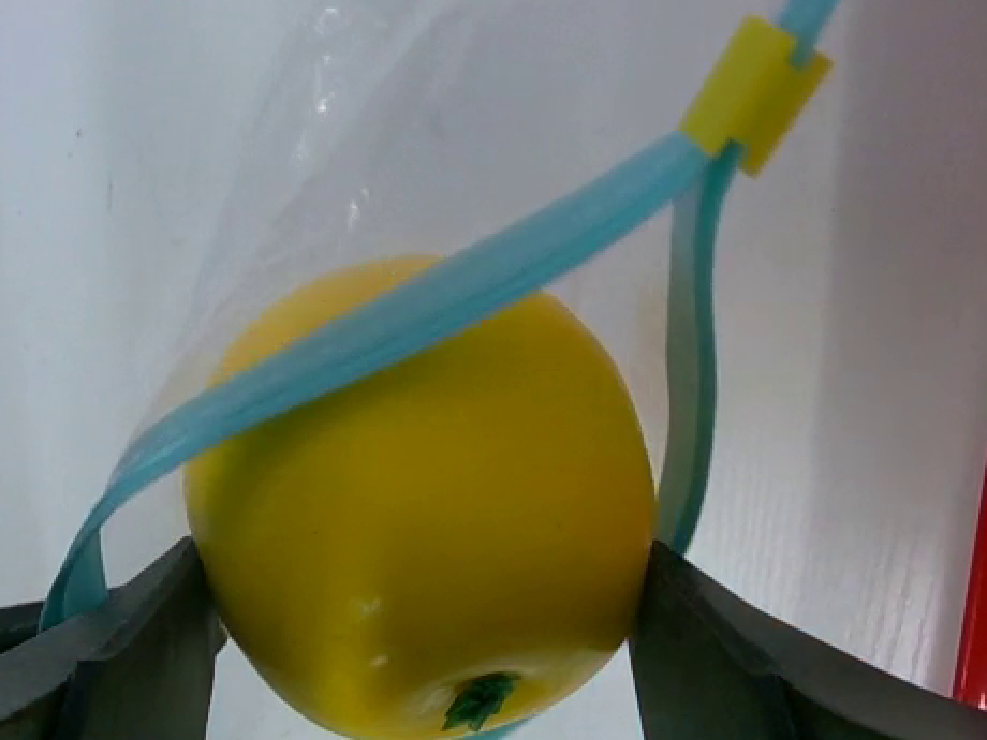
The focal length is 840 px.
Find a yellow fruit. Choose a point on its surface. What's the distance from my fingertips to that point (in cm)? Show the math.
Where the fingertips would meet: pixel (427, 558), depth ≈ 14.9 cm
Yellow fruit: pixel (421, 545), depth ≈ 11.3 cm
Forward = object depth - fingertip depth = 11.3 - 14.9 = -3.6 cm
Right of the fingertips ≈ 0.0 cm
Down from the fingertips ≈ -0.6 cm
Distance = √(forward² + right² + down²) = √((-3.6)² + 0.0² + (-0.6)²) = 3.6 cm
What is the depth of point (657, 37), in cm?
23.7
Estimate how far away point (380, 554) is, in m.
0.113
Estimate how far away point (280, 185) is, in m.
0.316
